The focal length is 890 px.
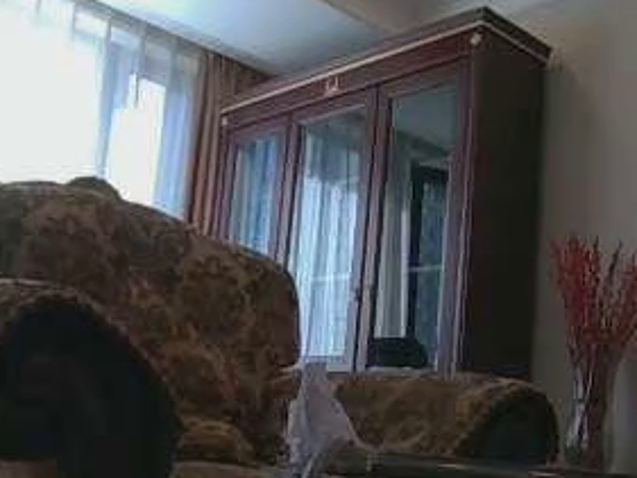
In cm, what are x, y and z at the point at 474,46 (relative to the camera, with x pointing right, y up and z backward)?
(53.0, 65.7, -311.6)

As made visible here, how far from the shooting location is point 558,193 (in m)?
3.233

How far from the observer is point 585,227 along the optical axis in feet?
10.253

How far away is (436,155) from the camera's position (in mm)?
3217

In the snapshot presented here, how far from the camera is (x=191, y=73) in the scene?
13.770 feet

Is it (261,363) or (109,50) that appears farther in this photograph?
(109,50)

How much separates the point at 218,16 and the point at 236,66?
527 mm

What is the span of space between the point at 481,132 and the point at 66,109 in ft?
5.672

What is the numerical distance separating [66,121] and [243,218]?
2.851 ft

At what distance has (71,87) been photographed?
3708mm

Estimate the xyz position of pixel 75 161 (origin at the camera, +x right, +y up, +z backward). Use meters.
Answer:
(-1.021, 0.323, -3.686)

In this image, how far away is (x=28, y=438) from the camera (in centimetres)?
101.3

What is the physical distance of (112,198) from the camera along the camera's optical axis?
186.9cm

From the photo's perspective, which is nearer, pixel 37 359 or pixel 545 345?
pixel 37 359

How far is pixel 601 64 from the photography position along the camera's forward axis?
322.8 centimetres

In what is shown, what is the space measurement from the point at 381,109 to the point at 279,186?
0.588 meters

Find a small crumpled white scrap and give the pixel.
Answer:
(316, 420)

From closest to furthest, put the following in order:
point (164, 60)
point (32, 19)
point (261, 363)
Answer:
point (261, 363) → point (32, 19) → point (164, 60)
